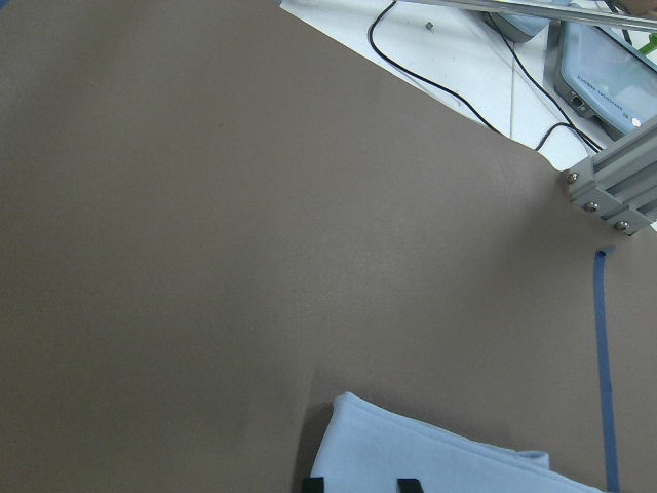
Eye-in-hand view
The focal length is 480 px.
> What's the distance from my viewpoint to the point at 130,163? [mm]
About 225 millimetres
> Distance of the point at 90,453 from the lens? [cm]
About 17.2 centimetres
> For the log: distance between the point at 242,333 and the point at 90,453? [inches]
About 2.9 inches
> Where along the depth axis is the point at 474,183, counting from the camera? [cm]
About 32.9 centimetres
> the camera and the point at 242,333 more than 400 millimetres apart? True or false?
False
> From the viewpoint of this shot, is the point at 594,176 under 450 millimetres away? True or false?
True
